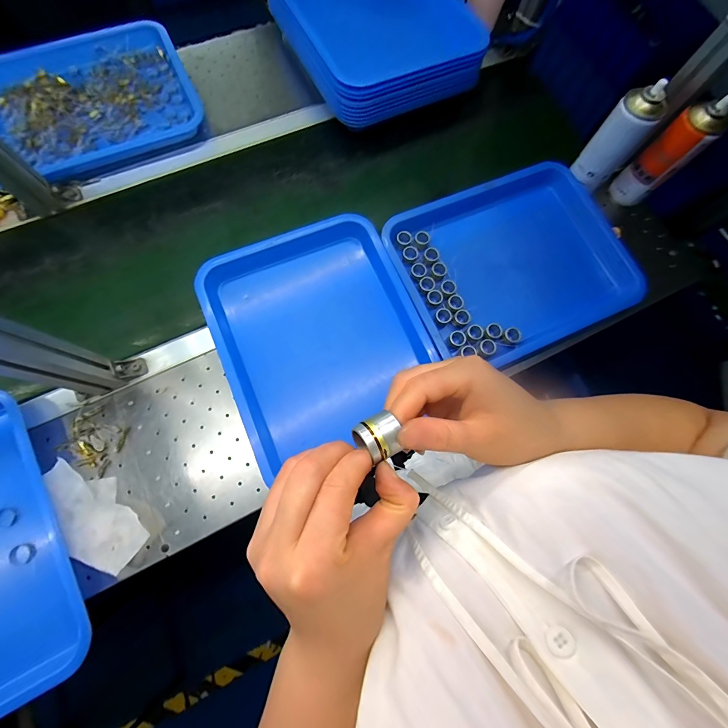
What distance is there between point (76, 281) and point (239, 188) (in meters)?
0.31

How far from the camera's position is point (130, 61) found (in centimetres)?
64.7

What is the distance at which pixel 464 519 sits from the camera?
8.00 inches

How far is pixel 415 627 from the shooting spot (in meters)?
0.17

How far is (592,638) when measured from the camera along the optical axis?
0.14 m

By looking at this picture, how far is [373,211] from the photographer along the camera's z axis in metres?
0.65

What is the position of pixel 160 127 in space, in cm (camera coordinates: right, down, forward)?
(-37.1, -43.2, 61.5)

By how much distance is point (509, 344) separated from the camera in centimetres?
54.1

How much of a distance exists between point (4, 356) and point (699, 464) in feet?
1.82

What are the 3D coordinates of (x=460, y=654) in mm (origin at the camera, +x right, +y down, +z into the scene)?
(43, 128, 149)

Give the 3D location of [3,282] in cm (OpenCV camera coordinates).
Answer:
(-57.6, -13.0, 53.8)

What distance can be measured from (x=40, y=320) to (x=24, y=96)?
43.3 centimetres

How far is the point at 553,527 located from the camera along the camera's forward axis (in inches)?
6.84

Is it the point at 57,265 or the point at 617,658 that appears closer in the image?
the point at 617,658

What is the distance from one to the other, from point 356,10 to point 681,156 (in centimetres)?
70.4

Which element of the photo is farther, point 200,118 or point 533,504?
point 200,118

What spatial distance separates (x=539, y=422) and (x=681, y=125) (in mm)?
640

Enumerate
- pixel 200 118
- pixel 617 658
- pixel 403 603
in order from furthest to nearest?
pixel 200 118 → pixel 403 603 → pixel 617 658

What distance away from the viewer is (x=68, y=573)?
417 millimetres

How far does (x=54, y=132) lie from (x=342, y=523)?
83.2cm

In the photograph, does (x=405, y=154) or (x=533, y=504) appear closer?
(x=533, y=504)

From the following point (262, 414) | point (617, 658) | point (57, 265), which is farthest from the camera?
point (57, 265)

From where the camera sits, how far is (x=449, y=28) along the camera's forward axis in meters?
0.64
